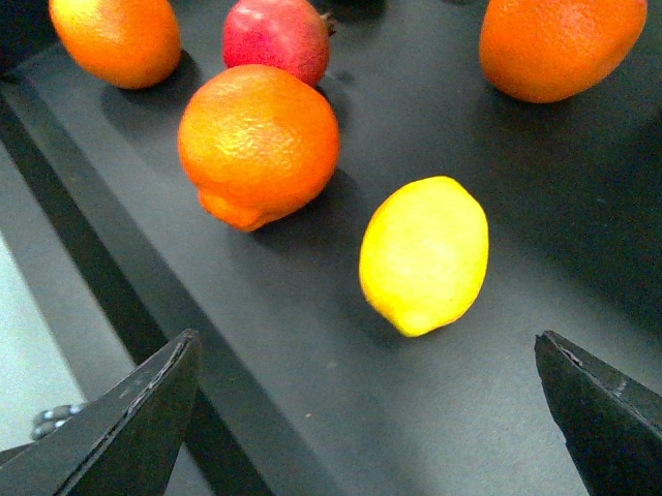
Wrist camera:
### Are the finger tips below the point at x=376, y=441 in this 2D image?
no

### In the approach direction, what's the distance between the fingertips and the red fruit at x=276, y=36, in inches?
9.8 in

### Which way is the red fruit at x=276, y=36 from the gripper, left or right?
left

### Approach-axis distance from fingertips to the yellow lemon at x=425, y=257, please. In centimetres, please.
9.0 cm

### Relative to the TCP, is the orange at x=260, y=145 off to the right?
no

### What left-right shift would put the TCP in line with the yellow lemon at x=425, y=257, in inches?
right by 1.4 in

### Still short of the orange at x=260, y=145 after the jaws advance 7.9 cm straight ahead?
yes

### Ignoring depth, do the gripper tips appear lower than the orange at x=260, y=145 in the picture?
yes

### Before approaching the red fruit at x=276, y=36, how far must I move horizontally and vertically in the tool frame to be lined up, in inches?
left by 1.9 in, then up by 2.3 in

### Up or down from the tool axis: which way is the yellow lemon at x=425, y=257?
down

